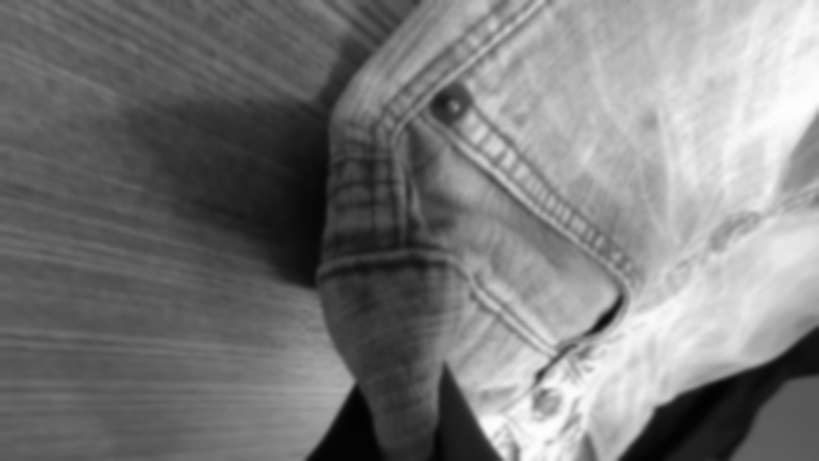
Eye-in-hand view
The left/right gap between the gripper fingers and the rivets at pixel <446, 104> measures one centimetre to the right.
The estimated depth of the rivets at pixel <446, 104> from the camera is nine centimetres.
